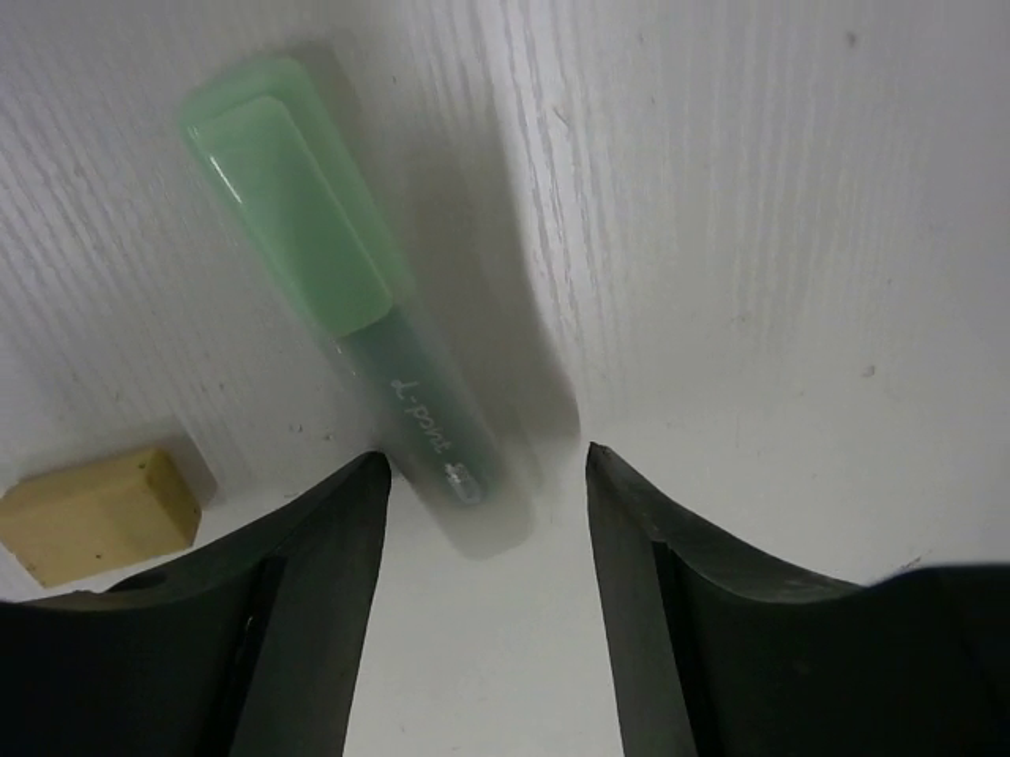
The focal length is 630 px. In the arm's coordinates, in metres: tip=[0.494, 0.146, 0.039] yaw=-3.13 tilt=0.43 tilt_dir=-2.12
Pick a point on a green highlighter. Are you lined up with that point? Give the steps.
Green highlighter: at (340, 302)
Where the gripper would land: (482, 452)
Gap right in the picture: about -0.027 m
Gap up in the picture: about 0.043 m
Picture right, in the arm's axes = (cos(yaw), sin(yaw)) = (cos(-3.13), sin(-3.13)) = (-1.000, -0.012)
Picture up, in the arm's axes = (-sin(yaw), cos(yaw)) = (0.012, -1.000)
Move = gap right * picture right + gap up * picture up = -0.027 * (-1.000, -0.012) + 0.043 * (0.012, -1.000) = (0.028, -0.043) m
New position = tip + move = (0.494, 0.146) + (0.028, -0.043) = (0.522, 0.103) m
Distance to move = sqrt(0.028^2 + (-0.043)^2) = 0.051 m
Lined up (within 0.02 m)? 0.051 >= 0.02, so no
